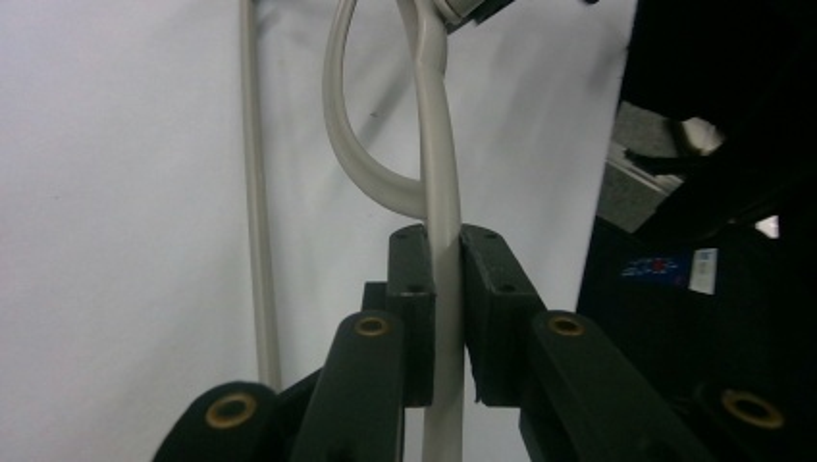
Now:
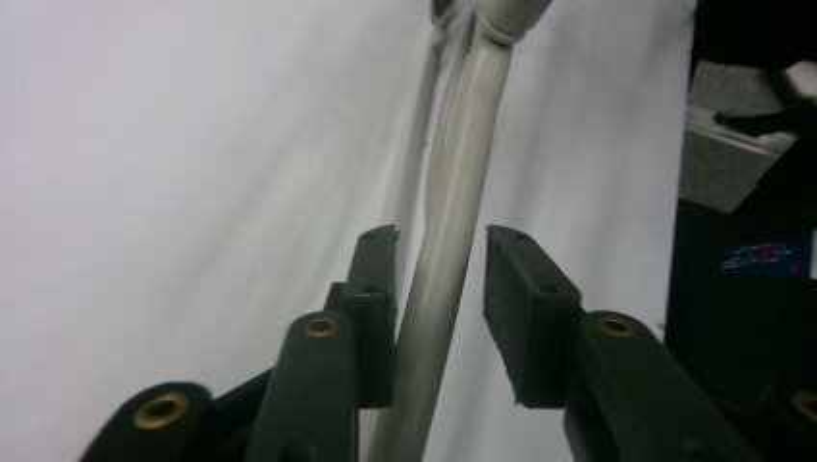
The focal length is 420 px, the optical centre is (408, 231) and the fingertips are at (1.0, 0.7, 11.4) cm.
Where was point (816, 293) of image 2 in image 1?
[694, 301]
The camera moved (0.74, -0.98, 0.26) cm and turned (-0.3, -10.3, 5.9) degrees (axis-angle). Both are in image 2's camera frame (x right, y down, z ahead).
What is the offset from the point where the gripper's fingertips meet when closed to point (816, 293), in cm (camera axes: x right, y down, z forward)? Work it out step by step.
In image 1: (694, 301)
Lens distortion: small
Corrected for the turn = (694, 301) rotated by (0.3, 10.3, -5.9) degrees = (828, 271)
Shift in y = 271 − 293 = -22 px
Pixels from centre = 271 − 231 = 40 px
Depth = (focal length × move down − pixels from centre × move ahead) ÷ shift = (420 × (-0.98) − 40 × 0.26) ÷ (-22) = (-411.6 − 10.4) ÷ (-22) = -422 ÷ (-22) = 19.2 cm
Right of the camera ≈ 18.8 cm
Down from the camera ≈ 2.9 cm
Offset = (right, down, depth) − fingertips = (18.8, 2.9, 19.2) − (1.0, 0.7, 11.4) = (17.8, 2.2, 7.8) cm
Between the fingers? no
